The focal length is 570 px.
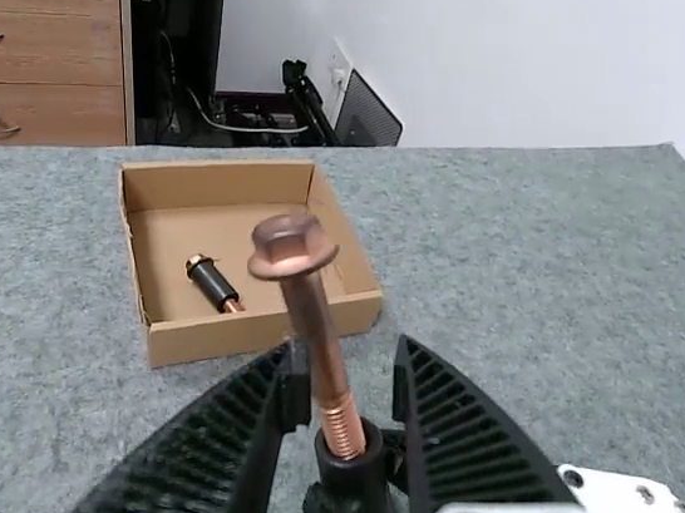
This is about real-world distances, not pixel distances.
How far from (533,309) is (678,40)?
0.433m

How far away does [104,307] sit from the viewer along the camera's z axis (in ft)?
1.337

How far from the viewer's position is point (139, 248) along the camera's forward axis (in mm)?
426

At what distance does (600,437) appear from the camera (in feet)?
1.250

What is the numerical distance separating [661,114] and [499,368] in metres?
0.478

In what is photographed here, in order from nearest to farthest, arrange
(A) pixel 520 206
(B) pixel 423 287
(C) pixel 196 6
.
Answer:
(B) pixel 423 287 → (A) pixel 520 206 → (C) pixel 196 6

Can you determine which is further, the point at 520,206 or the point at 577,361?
the point at 520,206

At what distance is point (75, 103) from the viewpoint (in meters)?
1.227

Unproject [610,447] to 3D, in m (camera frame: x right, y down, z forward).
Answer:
(0.175, 0.125, 0.377)

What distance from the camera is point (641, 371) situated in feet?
1.408

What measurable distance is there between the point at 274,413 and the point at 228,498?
0.027 metres

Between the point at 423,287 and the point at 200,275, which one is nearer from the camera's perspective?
the point at 200,275

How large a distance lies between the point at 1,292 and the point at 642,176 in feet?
2.096

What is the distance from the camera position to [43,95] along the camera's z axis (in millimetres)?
1198

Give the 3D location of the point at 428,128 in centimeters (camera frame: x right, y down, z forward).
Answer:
(17.7, -26.4, 118.3)

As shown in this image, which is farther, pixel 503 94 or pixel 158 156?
pixel 503 94

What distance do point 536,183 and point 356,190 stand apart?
196 mm

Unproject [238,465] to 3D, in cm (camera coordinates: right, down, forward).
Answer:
(-1.7, 3.4, 9.2)

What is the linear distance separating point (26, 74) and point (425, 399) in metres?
1.302

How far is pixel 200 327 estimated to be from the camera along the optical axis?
1.123 feet

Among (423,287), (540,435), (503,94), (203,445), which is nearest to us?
(203,445)

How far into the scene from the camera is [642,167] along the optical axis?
661 millimetres

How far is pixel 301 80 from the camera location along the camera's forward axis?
1.700 metres
